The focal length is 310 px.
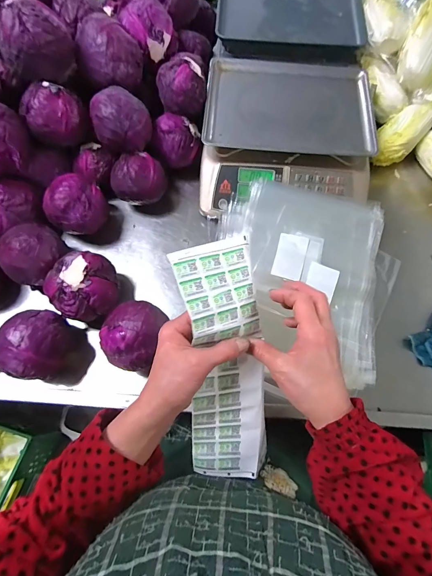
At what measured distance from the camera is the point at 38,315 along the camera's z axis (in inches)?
19.78

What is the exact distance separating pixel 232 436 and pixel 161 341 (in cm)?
14.0

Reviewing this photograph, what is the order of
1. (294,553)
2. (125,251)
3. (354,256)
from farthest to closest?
(125,251), (354,256), (294,553)

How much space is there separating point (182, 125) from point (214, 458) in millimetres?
586

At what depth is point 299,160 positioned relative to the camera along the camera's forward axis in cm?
61.8

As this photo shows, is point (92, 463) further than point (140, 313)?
No

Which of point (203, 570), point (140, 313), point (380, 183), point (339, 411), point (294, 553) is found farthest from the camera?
point (380, 183)

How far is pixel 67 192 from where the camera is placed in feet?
1.876

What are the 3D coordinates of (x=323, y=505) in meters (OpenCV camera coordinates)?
(0.106, 0.212, 0.299)

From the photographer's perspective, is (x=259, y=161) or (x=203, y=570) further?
(x=259, y=161)

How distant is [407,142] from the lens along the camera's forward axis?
653 mm

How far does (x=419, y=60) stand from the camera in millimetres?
646

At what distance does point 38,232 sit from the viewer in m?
0.552

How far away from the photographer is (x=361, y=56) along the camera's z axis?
685 millimetres

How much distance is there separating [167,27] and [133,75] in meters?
0.139

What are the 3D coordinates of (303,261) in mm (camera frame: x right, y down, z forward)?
(167, -51, 589)

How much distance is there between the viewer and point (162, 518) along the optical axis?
0.826ft

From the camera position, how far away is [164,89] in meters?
0.597

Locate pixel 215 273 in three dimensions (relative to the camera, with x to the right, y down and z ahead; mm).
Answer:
(0, -15, 332)

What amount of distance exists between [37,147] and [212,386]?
55.3cm

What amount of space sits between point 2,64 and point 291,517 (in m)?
0.820

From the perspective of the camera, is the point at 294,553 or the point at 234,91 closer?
the point at 294,553

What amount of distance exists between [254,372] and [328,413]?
0.096 metres
